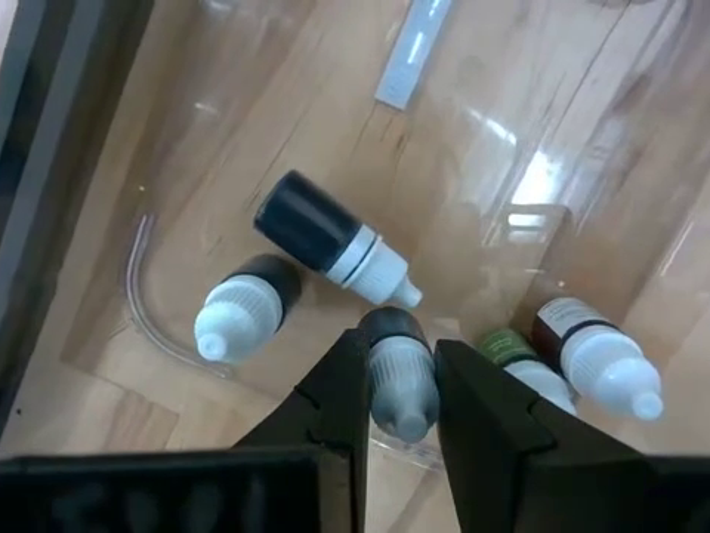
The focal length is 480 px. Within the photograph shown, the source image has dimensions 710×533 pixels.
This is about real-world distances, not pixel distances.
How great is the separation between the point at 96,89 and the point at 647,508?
15.0 centimetres

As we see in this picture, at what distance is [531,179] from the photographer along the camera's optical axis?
0.135m

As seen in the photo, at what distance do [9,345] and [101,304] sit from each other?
3.2cm

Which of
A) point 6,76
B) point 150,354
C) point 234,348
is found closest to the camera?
point 234,348

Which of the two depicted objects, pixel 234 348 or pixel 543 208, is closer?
pixel 234 348

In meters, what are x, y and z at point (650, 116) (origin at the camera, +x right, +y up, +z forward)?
(0.081, 0.041, 0.129)

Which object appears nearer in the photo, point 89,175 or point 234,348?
point 234,348

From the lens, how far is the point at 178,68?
134 mm

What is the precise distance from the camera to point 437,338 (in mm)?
146

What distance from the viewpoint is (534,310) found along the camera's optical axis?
0.143m

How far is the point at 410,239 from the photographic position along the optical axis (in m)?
0.140

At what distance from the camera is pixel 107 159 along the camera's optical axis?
140 millimetres

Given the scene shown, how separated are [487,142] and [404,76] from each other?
0.029 metres

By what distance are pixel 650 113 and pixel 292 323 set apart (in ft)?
0.387

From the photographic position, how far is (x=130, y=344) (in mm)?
153

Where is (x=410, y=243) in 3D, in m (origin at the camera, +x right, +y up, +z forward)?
(0.016, 0.007, 0.140)

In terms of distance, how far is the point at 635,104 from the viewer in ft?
0.423

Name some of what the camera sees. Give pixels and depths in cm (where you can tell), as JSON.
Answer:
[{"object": "food coloring bottle", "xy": [401, 376], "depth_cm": 9.4}, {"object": "green-labelled bottle", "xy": [515, 363]}]
